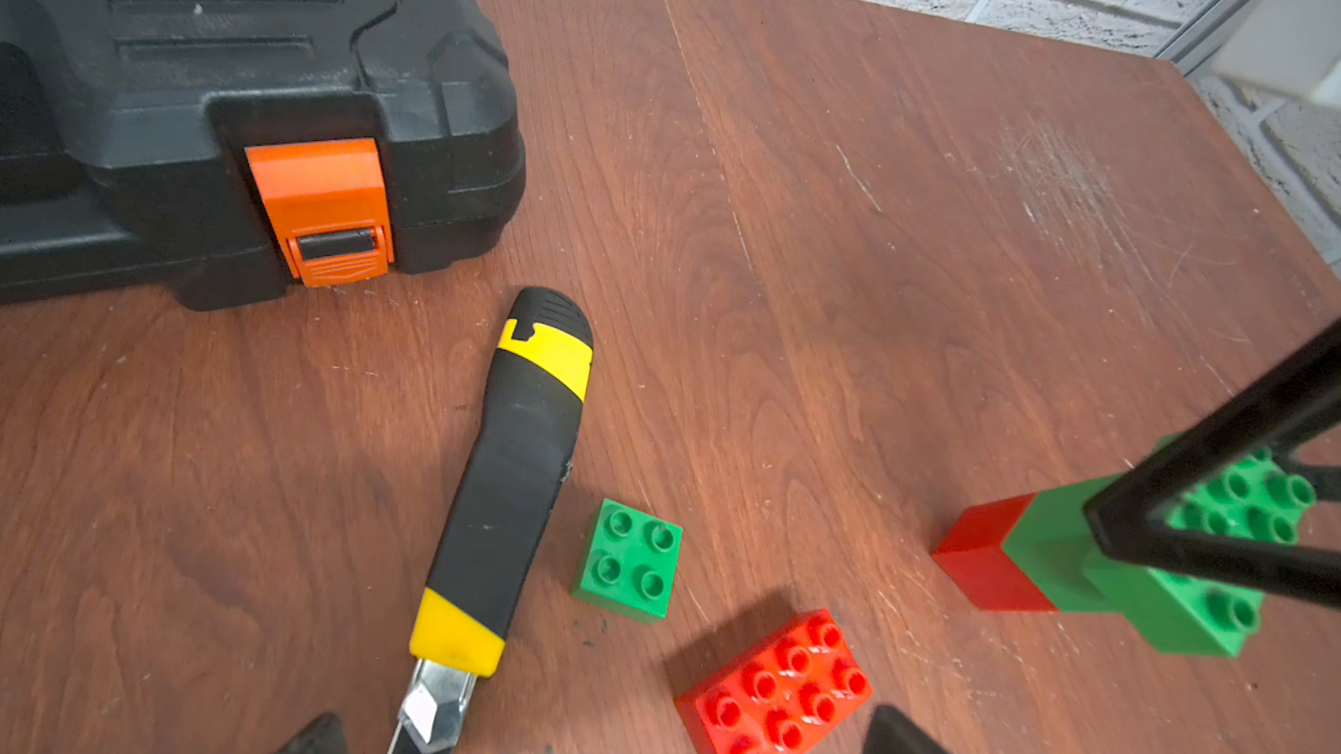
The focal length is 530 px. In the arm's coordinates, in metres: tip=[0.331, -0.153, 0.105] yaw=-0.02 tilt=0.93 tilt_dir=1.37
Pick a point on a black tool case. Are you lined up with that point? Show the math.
Black tool case: at (82, 77)
Where the gripper would land if lowered straight down: (543, 711)
Offset right in the picture ≈ -0.137 m
Offset up in the picture ≈ 0.137 m
Picture right, in the arm's axes = (cos(yaw), sin(yaw)) = (cos(-0.02), sin(-0.02)) = (1.000, -0.020)
Picture up, in the arm's axes = (-sin(yaw), cos(yaw)) = (0.020, 1.000)
Move = offset right × picture right + offset up × picture up = -0.137 × (1.000, -0.020) + 0.137 × (0.020, 1.000) = (-0.134, 0.140) m
Target = tip + move = (0.331, -0.153) + (-0.134, 0.140) = (0.197, -0.013) m
Distance to move = √((-0.134)² + 0.140²) = 0.194 m
Lined up (within 0.02 m)? 0.194 ≥ 0.02, so no
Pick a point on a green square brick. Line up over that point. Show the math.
Green square brick: at (625, 577)
Where the gripper would land if lowered straight down: (543, 711)
Offset right in the picture ≈ 0.023 m
Offset up in the picture ≈ 0.038 m
Picture right, in the arm's axes = (cos(yaw), sin(yaw)) = (cos(-0.02), sin(-0.02)) = (1.000, -0.020)
Picture up, in the arm's axes = (-sin(yaw), cos(yaw)) = (0.020, 1.000)
Move = offset right × picture right + offset up × picture up = 0.023 × (1.000, -0.020) + 0.038 × (0.020, 1.000) = (0.024, 0.038) m
Target = tip + move = (0.331, -0.153) + (0.024, 0.038) = (0.355, -0.115) m
Distance to move = √(0.024² + 0.038²) = 0.045 m
Lined up before moving (within 0.02 m)? 0.045 ≥ 0.02, so no
